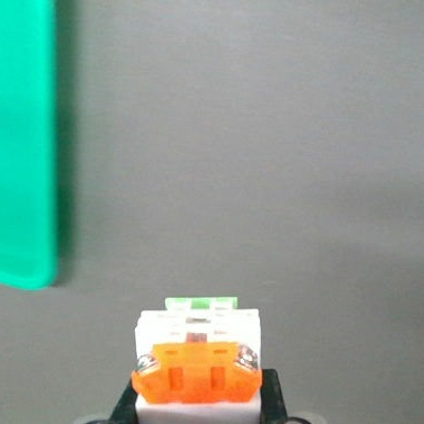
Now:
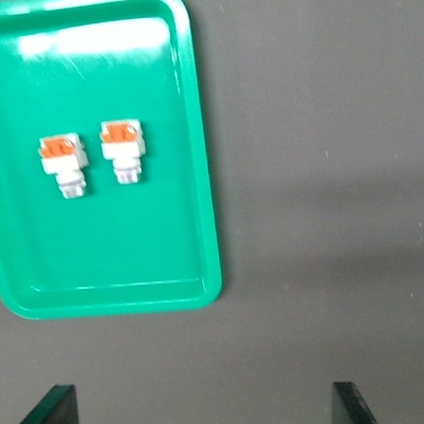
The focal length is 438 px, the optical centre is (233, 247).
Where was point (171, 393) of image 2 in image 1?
[5, 360]
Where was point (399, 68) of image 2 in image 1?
[273, 113]
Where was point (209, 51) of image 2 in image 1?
[83, 35]
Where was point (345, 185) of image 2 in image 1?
[196, 218]
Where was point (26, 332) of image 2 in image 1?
out of view
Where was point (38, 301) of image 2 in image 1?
out of view
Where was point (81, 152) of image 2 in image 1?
out of view
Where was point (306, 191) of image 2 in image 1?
[157, 211]
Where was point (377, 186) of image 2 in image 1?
[228, 230]
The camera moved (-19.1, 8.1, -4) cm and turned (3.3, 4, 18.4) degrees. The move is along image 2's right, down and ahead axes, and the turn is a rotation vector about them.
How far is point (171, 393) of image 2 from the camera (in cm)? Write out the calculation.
Match in image 1: (5, 360)
Lens distortion: small
Without the rotation = (5, 360) rotated by (-3.3, -4, -18.4) degrees = (15, 467)
Parallax in x = 15 - 171 = -156 px
Pixels from centre = 15 - 233 = -218 px
Depth = (focal length * move right - pixels from centre * move ahead) / parallax = (438 * (-19.1) - (-218) * (-4)) / (-156) = (-8365.8 - 872) / (-156) = -9237.8 / (-156) = 59.2 cm
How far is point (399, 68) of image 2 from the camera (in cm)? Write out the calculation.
Match in image 1: (273, 113)
Lens distortion: small
Without the rotation = (273, 113) rotated by (-3.3, -4, -18.4) degrees = (203, 139)
Parallax in x = 203 - 399 = -196 px
Pixels from centre = 203 - 233 = -30 px
Depth = (focal length * move right - pixels from centre * move ahead) / parallax = (438 * (-19.1) - (-30) * (-4)) / (-196) = (-8365.8 - 120) / (-196) = -8485.8 / (-196) = 43.3 cm
